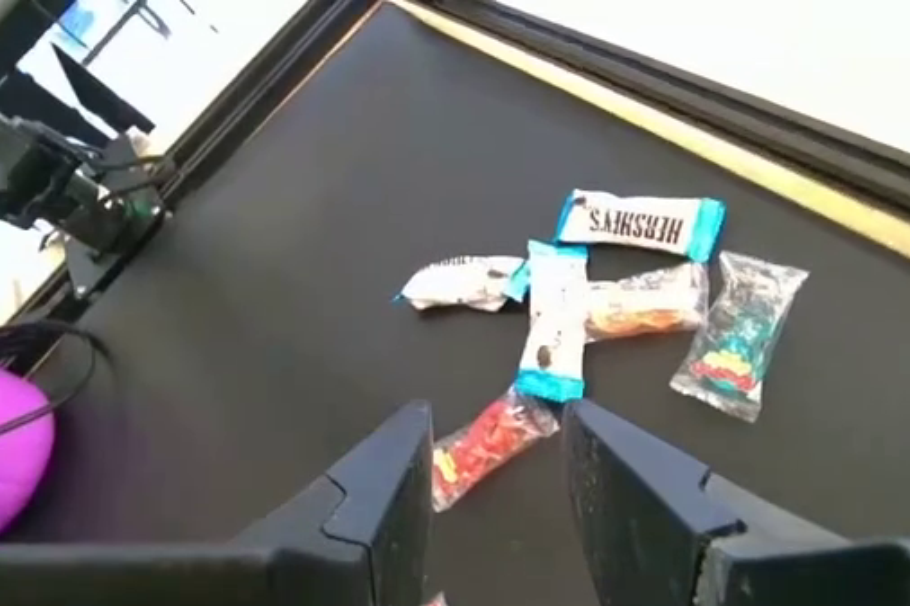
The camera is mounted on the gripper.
To reach the blue-edged packet at x=673, y=225, the hand has to go right.
Along where the gripper points, the separation between its tips and the blue-edged packet at x=673, y=225 is 20 centimeters.
